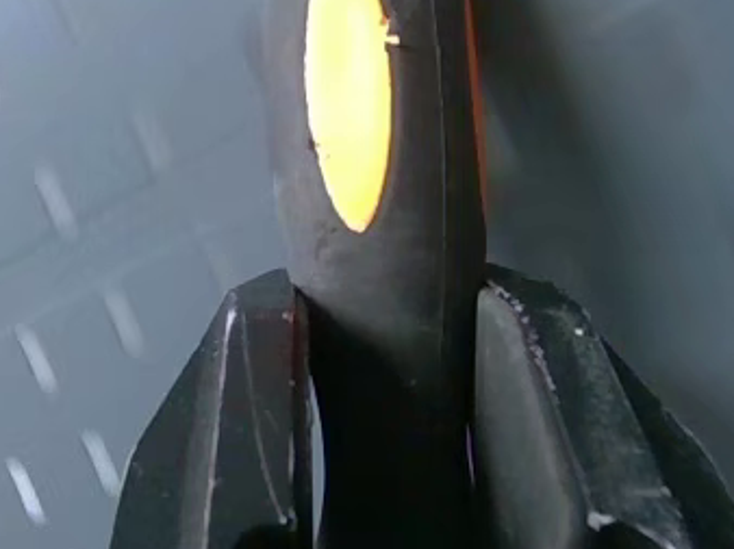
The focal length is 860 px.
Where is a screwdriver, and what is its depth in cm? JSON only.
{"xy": [368, 22], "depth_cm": 8.6}
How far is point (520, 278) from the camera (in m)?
0.089
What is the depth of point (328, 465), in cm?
9.0
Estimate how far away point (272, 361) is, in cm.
7.6
